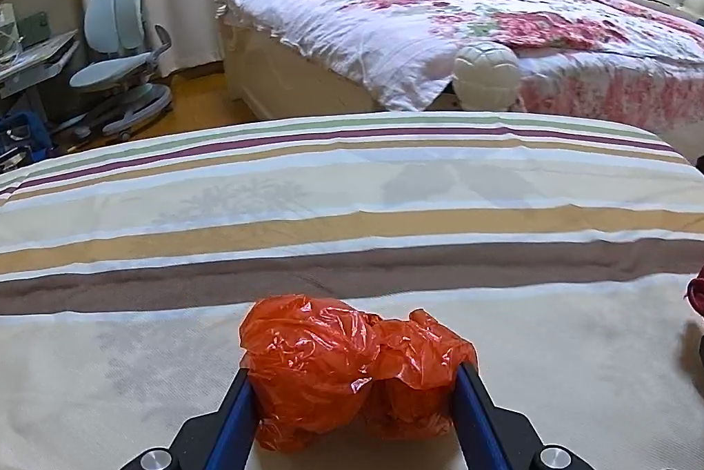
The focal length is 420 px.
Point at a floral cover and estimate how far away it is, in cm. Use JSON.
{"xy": [388, 24], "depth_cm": 58.6}
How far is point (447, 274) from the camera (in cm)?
19.0
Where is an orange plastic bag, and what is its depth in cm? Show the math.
Position in the image: (312, 351)
Opposite edges: (249, 376), (373, 367)
Size in the image = √((373 - 249)² + (376 - 367)²) = 124 px
Real size ≈ 3.1 cm
Depth = focal length · real size / size in the image = 420 · 3.1 / 124 = 10.5 cm
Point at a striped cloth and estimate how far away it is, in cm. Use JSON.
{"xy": [63, 317], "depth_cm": 17.9}
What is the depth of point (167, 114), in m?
1.99
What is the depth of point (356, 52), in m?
0.60
